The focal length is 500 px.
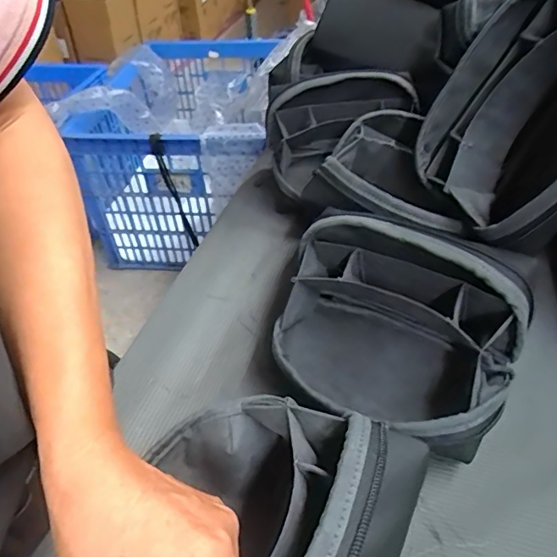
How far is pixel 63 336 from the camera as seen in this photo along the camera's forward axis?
9.33 inches

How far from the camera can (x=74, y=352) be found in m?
0.24

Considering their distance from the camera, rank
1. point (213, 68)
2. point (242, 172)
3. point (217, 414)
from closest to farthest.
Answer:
1. point (217, 414)
2. point (242, 172)
3. point (213, 68)

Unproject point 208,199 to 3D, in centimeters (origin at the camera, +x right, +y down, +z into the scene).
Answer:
(-23.8, -26.9, 169.8)

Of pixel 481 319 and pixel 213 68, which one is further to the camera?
pixel 213 68

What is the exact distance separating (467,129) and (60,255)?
12.04 inches

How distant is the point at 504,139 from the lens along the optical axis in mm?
391

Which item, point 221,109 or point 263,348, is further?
point 221,109

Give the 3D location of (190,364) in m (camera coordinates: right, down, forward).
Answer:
(-0.075, 0.073, 0.425)

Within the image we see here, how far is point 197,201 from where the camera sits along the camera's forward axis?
67.68 inches

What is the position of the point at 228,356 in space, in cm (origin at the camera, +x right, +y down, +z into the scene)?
(-4.3, 6.8, 43.2)

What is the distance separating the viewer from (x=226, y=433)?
0.928ft

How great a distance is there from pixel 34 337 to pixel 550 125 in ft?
1.20

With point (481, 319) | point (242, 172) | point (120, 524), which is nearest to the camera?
point (120, 524)

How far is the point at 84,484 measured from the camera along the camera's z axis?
0.21 m

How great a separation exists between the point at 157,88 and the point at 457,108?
2.34 meters

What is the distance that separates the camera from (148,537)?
0.20 metres

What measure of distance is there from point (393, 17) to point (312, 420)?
2.142ft

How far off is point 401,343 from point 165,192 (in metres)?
1.48

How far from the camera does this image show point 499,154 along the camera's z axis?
1.296 feet

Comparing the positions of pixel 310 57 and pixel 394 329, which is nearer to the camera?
pixel 394 329

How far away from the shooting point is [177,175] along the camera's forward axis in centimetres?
169.3

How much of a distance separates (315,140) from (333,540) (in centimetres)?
49.9
